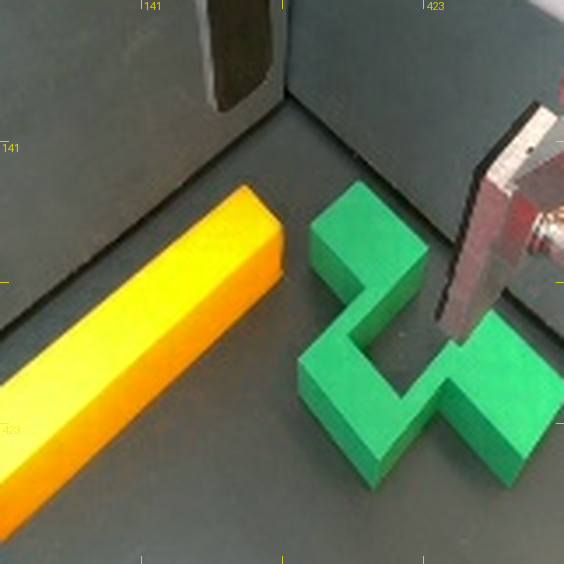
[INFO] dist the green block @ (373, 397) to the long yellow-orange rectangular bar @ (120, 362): 134mm.
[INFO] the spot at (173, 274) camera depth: 320mm.
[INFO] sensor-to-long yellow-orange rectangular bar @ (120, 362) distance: 294mm.
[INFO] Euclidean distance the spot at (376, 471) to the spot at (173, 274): 141mm.
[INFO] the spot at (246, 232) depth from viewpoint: 333mm.
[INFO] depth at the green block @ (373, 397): 287mm.
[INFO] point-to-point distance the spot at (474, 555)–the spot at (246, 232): 185mm.
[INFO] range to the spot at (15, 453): 272mm.
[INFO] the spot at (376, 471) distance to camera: 279mm.
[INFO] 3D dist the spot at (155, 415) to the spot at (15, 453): 75mm.
